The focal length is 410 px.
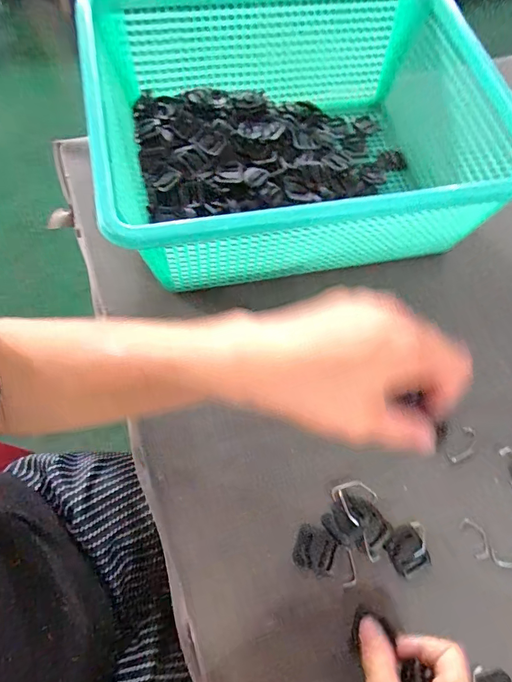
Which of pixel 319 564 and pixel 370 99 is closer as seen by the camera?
pixel 319 564

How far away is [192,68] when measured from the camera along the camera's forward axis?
48.9 cm

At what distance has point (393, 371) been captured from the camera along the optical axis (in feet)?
0.66

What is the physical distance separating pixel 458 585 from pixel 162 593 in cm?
28.4

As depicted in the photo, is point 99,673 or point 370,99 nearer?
point 99,673

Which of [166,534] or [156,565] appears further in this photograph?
[156,565]

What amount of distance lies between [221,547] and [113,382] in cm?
18.5

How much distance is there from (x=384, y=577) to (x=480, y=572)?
0.08 meters

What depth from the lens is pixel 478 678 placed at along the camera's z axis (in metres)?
0.30

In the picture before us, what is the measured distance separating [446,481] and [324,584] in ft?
0.46

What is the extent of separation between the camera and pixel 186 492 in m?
0.35

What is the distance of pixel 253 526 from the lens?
0.34 meters

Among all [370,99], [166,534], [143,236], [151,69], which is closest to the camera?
[143,236]

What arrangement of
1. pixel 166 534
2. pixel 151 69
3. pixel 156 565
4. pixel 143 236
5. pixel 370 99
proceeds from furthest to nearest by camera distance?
pixel 370 99 → pixel 151 69 → pixel 156 565 → pixel 166 534 → pixel 143 236

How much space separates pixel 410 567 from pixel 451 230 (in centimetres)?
31.0

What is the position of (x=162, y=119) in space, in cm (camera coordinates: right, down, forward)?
(-10.3, -24.4, 47.0)

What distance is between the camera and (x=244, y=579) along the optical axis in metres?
0.33

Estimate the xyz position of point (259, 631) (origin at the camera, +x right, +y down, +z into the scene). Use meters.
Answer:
(0.003, 0.224, 0.307)

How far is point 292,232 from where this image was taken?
35.0 cm

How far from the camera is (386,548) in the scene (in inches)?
12.97

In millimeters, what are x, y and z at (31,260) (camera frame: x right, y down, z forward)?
(-273, -97, 514)

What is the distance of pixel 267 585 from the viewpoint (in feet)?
1.06

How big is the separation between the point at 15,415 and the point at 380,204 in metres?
0.31
